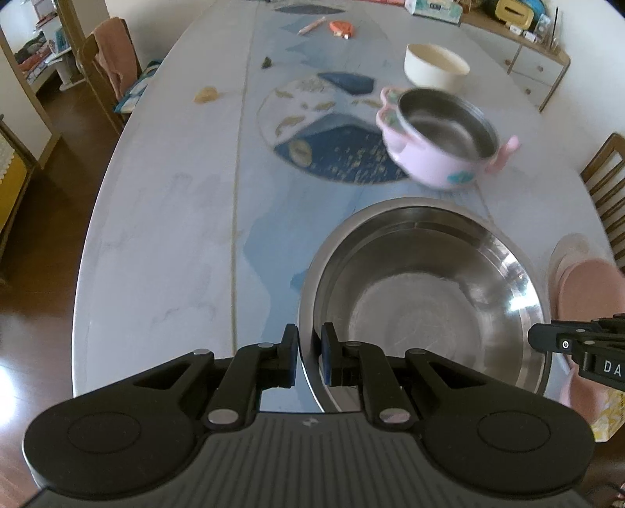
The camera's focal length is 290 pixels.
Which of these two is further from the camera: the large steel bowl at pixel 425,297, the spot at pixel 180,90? spot at pixel 180,90
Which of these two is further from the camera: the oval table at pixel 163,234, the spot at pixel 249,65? spot at pixel 249,65
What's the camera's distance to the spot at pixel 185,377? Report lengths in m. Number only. 0.072
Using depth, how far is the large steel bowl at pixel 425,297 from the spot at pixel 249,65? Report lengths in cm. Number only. 46.4
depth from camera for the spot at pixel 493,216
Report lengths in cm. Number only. 30.2
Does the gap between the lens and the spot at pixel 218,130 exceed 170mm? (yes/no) Yes
